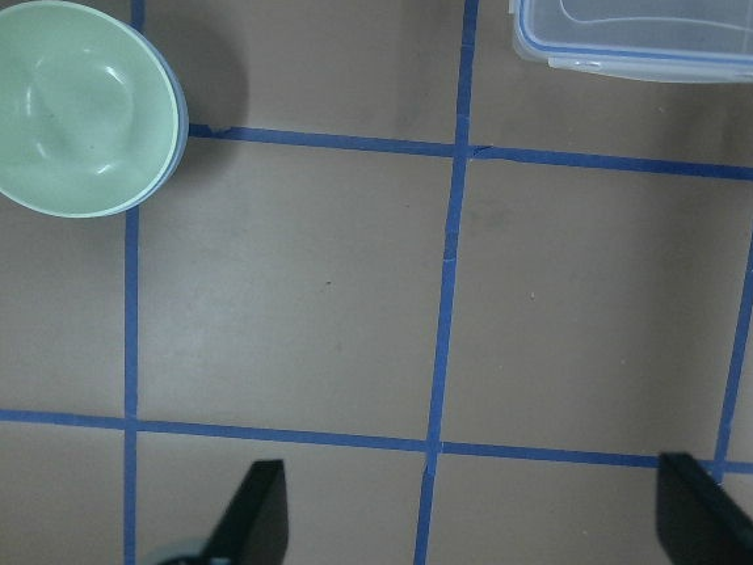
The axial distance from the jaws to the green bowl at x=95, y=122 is 30.1 cm.
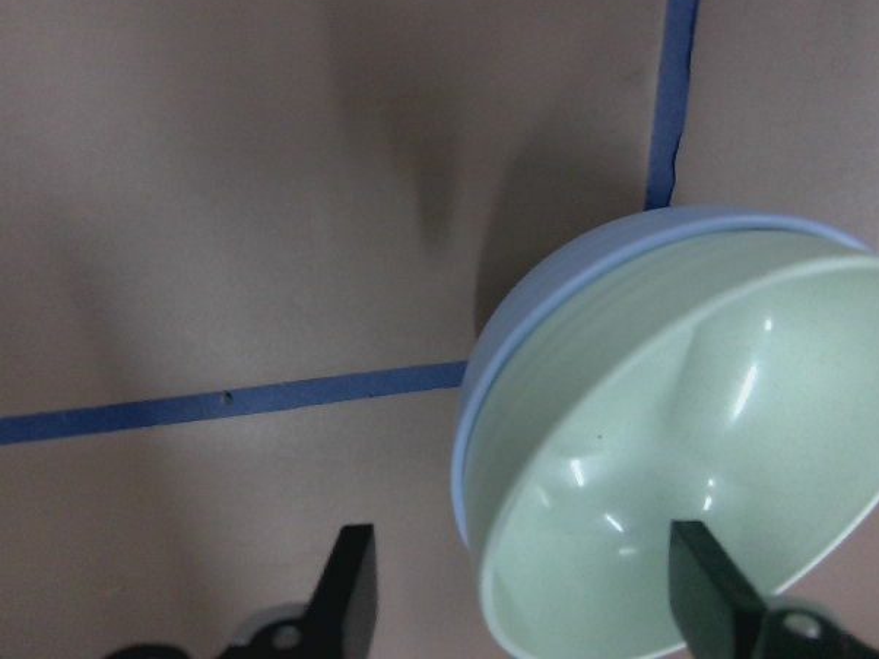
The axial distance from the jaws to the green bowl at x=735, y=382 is 6.6 cm.
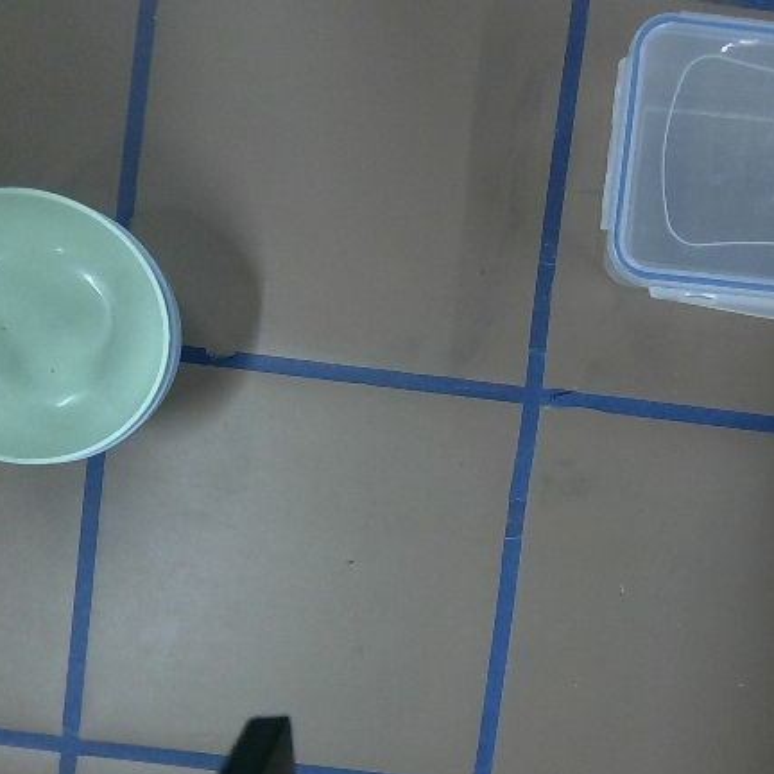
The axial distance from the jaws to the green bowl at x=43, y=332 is 31.6 cm.
